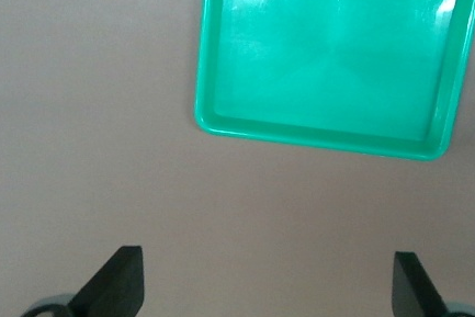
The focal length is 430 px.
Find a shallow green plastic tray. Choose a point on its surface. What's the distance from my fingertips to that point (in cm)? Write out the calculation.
Where the fingertips would meet: at (268, 276), depth ~ 16.4 cm
Shallow green plastic tray: at (334, 47), depth ~ 55.6 cm
Forward = object depth - fingertip depth = 55.6 - 16.4 = 39.2 cm
Right of the fingertips ~ 6.1 cm
Down from the fingertips ~ -15.1 cm
Total distance = sqrt(forward**2 + right**2 + down**2) = sqrt(39.2**2 + 6.1**2 + (-15.1)**2) = 42.4 cm
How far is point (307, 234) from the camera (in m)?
0.625
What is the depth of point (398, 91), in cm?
57.0
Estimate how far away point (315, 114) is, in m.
0.578
